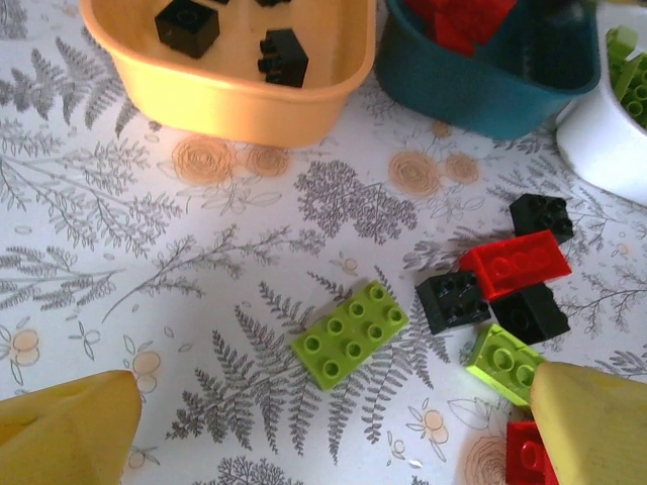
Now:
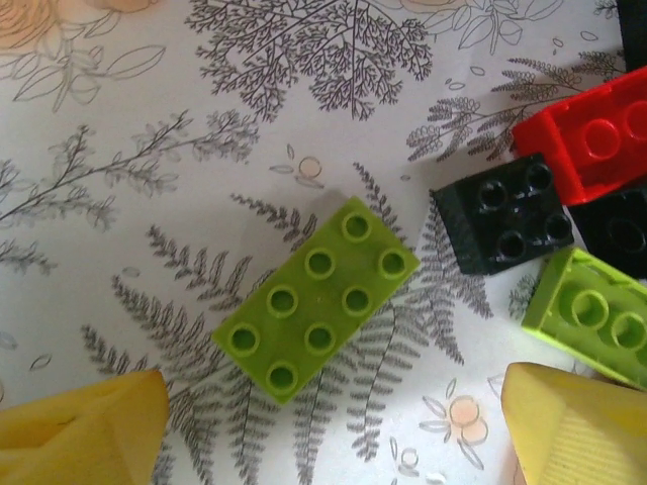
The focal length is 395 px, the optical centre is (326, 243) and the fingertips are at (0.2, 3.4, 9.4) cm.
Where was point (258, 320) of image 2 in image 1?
[321, 335]
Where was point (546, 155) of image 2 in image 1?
[475, 271]
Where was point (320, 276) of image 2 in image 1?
[357, 316]
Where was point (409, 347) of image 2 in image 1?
[401, 373]
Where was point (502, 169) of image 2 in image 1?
[453, 274]
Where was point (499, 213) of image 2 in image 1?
[452, 295]
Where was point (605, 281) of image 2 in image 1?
[511, 346]
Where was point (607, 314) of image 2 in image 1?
[513, 364]
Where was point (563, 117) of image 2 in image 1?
[482, 254]
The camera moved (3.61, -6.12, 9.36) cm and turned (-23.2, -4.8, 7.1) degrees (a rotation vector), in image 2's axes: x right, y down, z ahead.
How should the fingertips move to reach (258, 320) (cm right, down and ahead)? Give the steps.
Same point in image 1: (321, 335)
Lens distortion: small
With the camera's turn undone = (321, 335) rotated by (23.2, 4.8, -7.1) degrees = (356, 171)
Parallax in y = 171 - 320 = -149 px
Pixels from centre = 171 - 243 = -72 px
Depth = (focal length * move down - pixels from centre * move ahead) / parallax = (395 * (-6.12) - (-72) * 9.36) / (-149) = (-2417.4 - (-673.92)) / (-149) = -1743.48 / (-149) = 11.7 cm
Right of the camera = (x - centre x) * depth / focal length = (258 - 326) * 11.7 / 395 = -2.0 cm
Down from the camera = (y - centre y) * depth / focal length = (320 - 243) * 11.7 / 395 = 2.3 cm
Offset = (right, down, depth) - fingertips = (-2.0, 2.3, 11.7) - (0.2, 3.4, 9.4) = (-2.2, -1.1, 2.3) cm
Would closing now pinch that exact spot? no
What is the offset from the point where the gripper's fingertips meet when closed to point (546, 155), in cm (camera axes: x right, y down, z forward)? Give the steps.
Same point in image 1: (475, 271)
Lens distortion: small
With the camera's turn undone = (475, 271) rotated by (23.2, 4.8, -7.1) degrees = (518, 80)
Parallax in y = 80 - 155 = -75 px
Pixels from centre = 80 - 243 = -163 px
Depth = (focal length * move down - pixels from centre * move ahead) / parallax = (395 * (-6.12) - (-163) * 9.36) / (-75) = (-2417.4 - (-1525.68)) / (-75) = -891.72 / (-75) = 11.9 cm
Right of the camera = (x - centre x) * depth / focal length = (546 - 326) * 11.9 / 395 = 6.6 cm
Down from the camera = (y - centre y) * depth / focal length = (155 - 243) * 11.9 / 395 = -2.7 cm
Offset = (right, down, depth) - fingertips = (6.6, -2.7, 11.9) - (0.2, 3.4, 9.4) = (6.4, -6.1, 2.5) cm
Would closing now pinch that exact spot? no
